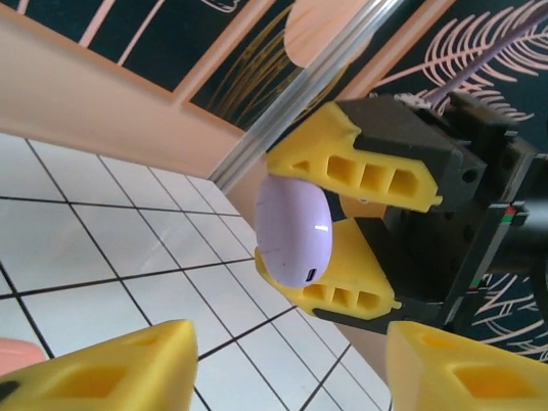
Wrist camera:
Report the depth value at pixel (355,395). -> ~552 mm
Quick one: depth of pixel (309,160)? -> ~149 mm
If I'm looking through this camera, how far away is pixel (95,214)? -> ~431 mm
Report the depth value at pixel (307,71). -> ~795 mm
